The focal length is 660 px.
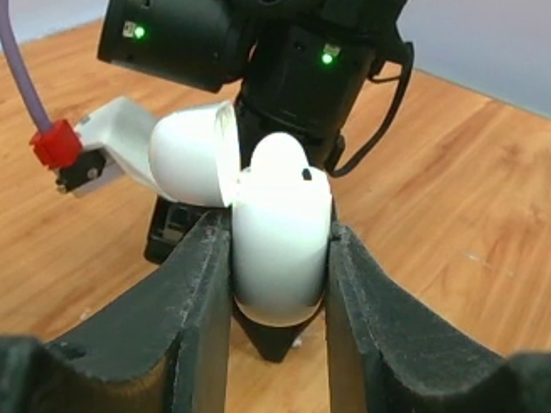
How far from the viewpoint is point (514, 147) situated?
0.664 metres

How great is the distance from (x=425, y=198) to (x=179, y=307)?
1.644 feet

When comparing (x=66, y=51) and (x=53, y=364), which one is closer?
(x=53, y=364)

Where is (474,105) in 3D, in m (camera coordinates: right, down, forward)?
(0.223, -0.114, 0.730)

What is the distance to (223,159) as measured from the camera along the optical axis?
131mm

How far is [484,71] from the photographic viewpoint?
84.0 cm

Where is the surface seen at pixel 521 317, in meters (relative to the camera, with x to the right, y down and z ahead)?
(0.173, 0.077, 0.467)

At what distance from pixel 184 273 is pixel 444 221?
467 mm

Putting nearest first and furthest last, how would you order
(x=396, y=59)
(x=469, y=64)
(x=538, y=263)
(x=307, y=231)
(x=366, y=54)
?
(x=307, y=231)
(x=366, y=54)
(x=396, y=59)
(x=538, y=263)
(x=469, y=64)

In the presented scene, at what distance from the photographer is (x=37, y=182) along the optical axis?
525 millimetres

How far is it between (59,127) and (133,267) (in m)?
0.157

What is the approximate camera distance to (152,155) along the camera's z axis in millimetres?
134

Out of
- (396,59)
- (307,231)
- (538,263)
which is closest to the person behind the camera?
(307,231)

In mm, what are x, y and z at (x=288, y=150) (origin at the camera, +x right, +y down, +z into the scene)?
(3, -12, 143)

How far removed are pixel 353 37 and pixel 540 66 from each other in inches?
23.33

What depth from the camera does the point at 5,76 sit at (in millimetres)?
657

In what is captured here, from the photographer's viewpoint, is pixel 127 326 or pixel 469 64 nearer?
pixel 127 326

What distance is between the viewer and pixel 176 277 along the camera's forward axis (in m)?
0.106

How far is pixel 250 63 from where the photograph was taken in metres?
0.311

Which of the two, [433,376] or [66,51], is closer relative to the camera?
[433,376]

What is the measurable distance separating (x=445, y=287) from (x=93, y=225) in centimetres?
26.3

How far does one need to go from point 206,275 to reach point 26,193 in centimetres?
44.5

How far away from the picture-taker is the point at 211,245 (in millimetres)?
123
